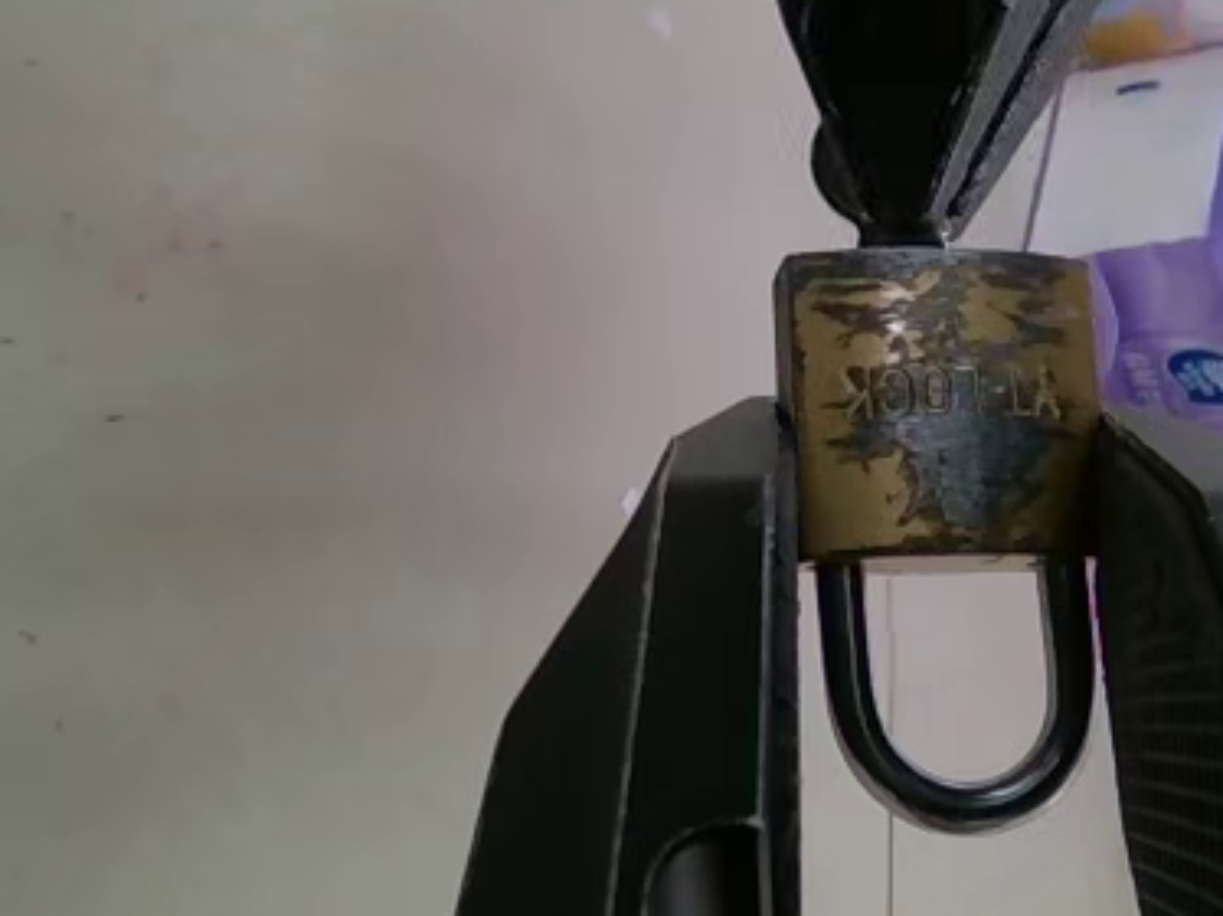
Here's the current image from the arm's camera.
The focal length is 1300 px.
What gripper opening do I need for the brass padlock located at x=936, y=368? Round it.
1 in
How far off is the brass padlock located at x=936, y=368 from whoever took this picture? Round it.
4 in
